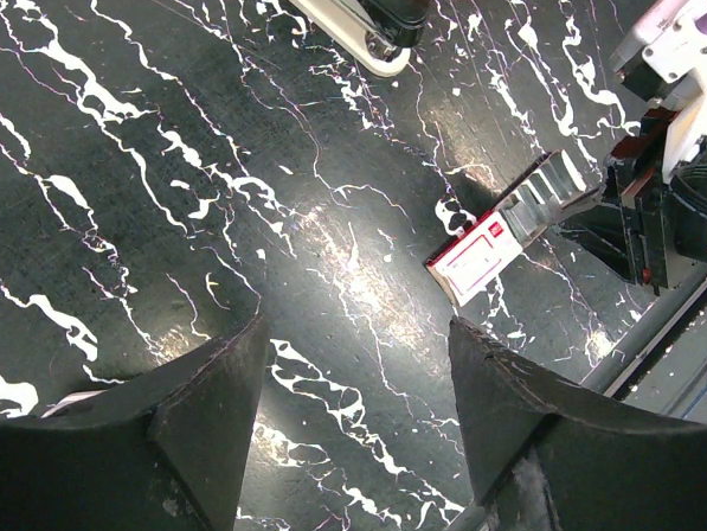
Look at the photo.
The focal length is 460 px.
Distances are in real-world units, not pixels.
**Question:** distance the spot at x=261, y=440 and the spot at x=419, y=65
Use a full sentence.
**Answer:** The 3D distance between the spot at x=261, y=440 and the spot at x=419, y=65 comes to 29.2 centimetres.

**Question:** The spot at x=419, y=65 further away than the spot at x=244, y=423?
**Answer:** Yes.

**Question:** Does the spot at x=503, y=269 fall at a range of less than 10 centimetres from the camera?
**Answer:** No.

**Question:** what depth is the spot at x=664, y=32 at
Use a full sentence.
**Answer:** The scene depth at the spot at x=664, y=32 is 18.6 centimetres.

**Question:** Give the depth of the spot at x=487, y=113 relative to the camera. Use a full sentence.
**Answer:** From the viewpoint of this photo, the spot at x=487, y=113 is 35.4 centimetres away.

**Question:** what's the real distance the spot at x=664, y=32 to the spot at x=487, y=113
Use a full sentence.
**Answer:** Measured in 3D, the distance from the spot at x=664, y=32 to the spot at x=487, y=113 is 17.2 centimetres.

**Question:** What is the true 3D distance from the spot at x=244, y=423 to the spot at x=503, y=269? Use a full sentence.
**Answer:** The spot at x=244, y=423 and the spot at x=503, y=269 are 28.6 centimetres apart.

